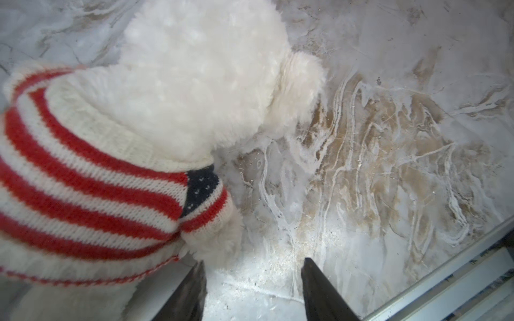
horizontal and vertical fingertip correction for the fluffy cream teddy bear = 0.071 m left, 0.033 m up.
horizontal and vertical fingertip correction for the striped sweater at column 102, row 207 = 0.076 m left, 0.030 m up.
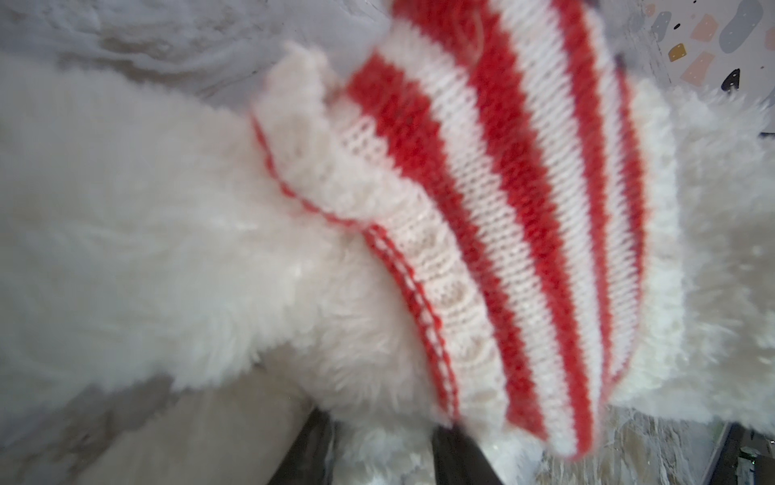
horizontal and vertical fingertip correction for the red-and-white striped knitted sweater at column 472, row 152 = 0.019 m right, 0.080 m up.
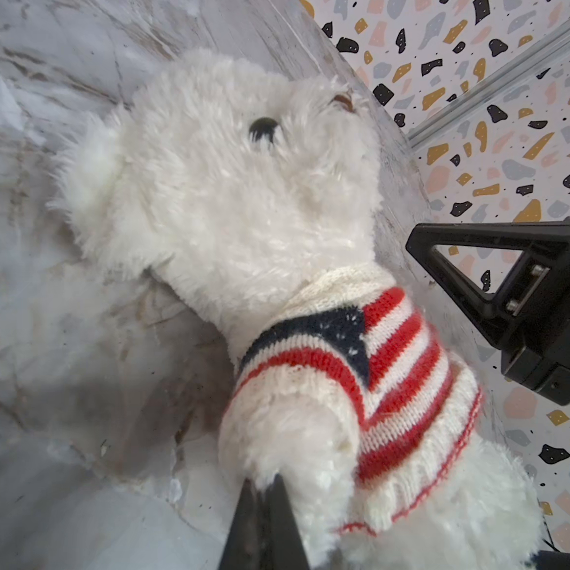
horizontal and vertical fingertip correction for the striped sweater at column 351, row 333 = 0.033 m right, 0.027 m up.
